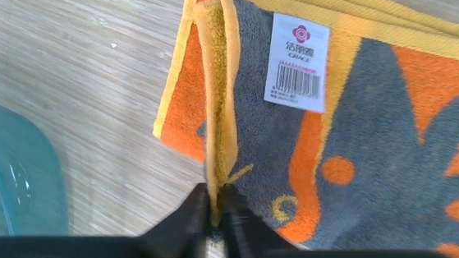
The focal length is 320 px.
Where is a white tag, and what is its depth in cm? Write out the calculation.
Position in the image: (295, 84)
Endpoints: (293, 106), (303, 20)
Size in pixels = √((303 − 293)² + (106 − 20)²) = 87 px
Actual size ≈ 4.6 cm
Distance = focal length × actual size / size in pixels = 320 × 4.6 / 87 = 16.9 cm
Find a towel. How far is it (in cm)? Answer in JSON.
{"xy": [378, 172], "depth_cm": 17.8}
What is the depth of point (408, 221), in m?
0.180
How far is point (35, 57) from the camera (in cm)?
26.9
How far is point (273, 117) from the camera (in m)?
0.177
